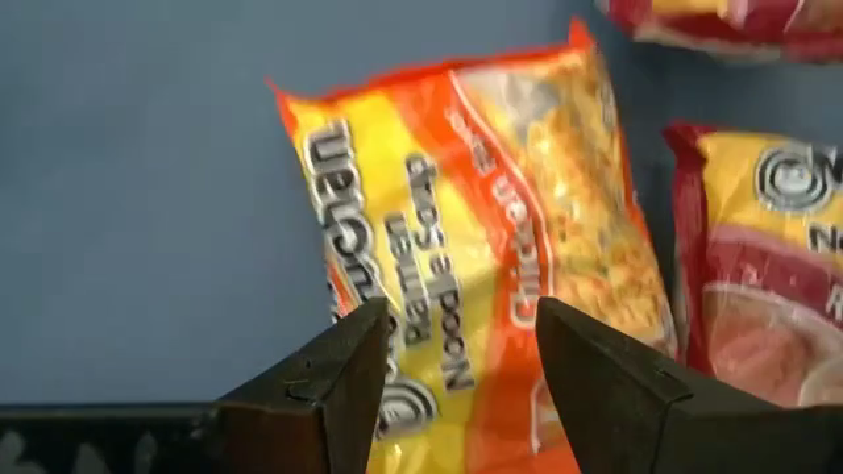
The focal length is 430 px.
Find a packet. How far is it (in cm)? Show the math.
Pixel: (464, 158)
Edges: (334, 304), (644, 227)
Apparent size = sqrt((644 - 334)^2 + (304 - 227)^2) = 319 px
Real size: about 10.1 cm
Depth = focal length * real size / apparent size = 430 * 10.1 / 319 = 13.6 cm
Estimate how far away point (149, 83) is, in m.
0.152
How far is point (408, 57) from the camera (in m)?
0.164
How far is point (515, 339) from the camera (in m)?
0.123
